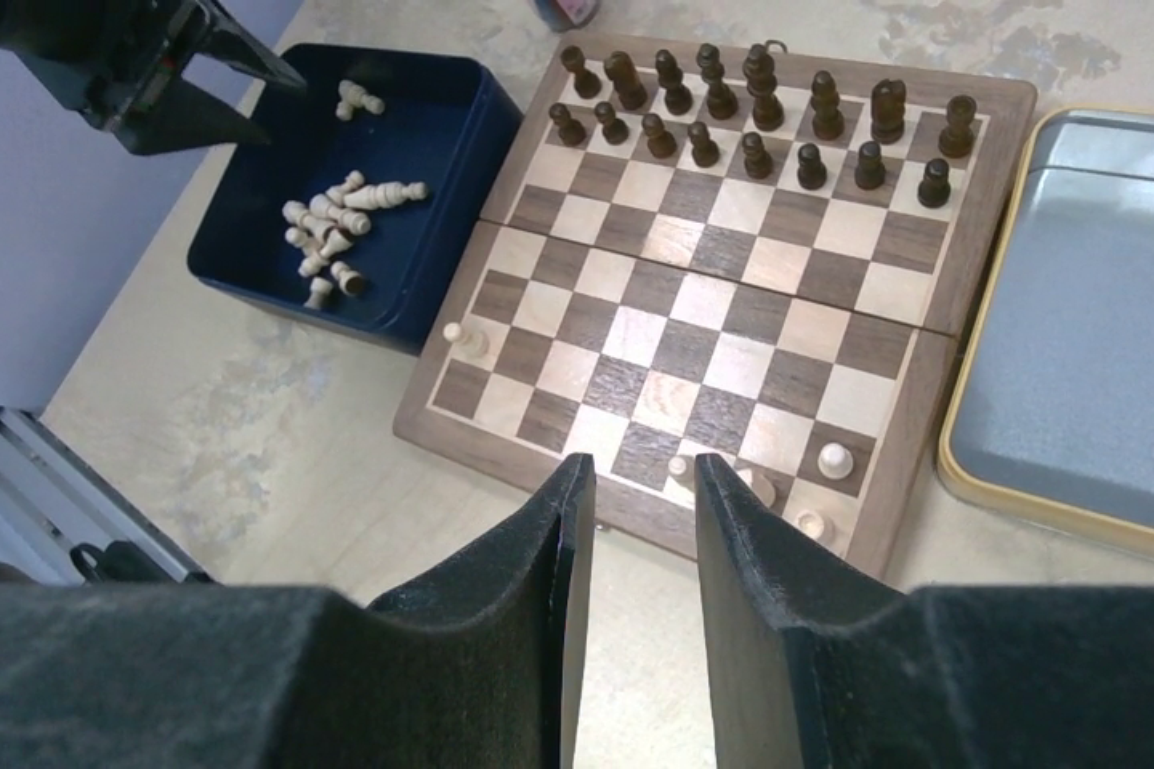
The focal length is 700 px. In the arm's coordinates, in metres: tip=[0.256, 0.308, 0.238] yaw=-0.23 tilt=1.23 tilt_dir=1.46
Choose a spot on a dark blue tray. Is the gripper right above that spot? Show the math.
Dark blue tray: at (436, 143)
Spot straight below the gripper: (789, 555)
Error right in the picture ≈ -0.229 m
Error up in the picture ≈ 0.293 m
Picture right, in the arm's axes = (cos(yaw), sin(yaw)) = (cos(-0.23), sin(-0.23)) = (0.974, -0.228)
Picture up, in the arm's axes = (-sin(yaw), cos(yaw)) = (0.228, 0.974)
Move = error right × picture right + error up × picture up = -0.229 × (0.974, -0.228) + 0.293 × (0.228, 0.974) = (-0.156, 0.338) m
New position = tip + move = (0.256, 0.308) + (-0.156, 0.338) = (0.100, 0.646) m
Length of the move = √((-0.156)² + 0.338²) = 0.372 m
Lined up (within 0.02 m)? 0.372 ≥ 0.02, so no
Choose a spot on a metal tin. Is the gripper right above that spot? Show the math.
Metal tin: at (1130, 425)
Spot straight below the gripper: (789, 555)
Error right in the picture ≈ 0.161 m
Error up in the picture ≈ 0.054 m
Picture right, in the arm's axes = (cos(yaw), sin(yaw)) = (cos(-0.23), sin(-0.23)) = (0.974, -0.228)
Picture up, in the arm's axes = (-sin(yaw), cos(yaw)) = (0.228, 0.974)
Move = error right × picture right + error up × picture up = 0.161 × (0.974, -0.228) + 0.054 × (0.228, 0.974) = (0.169, 0.016) m
New position = tip + move = (0.256, 0.308) + (0.169, 0.016) = (0.425, 0.324) m
Length of the move = √(0.169² + 0.016²) = 0.170 m
Lined up (within 0.02 m)? 0.170 ≥ 0.02, so no
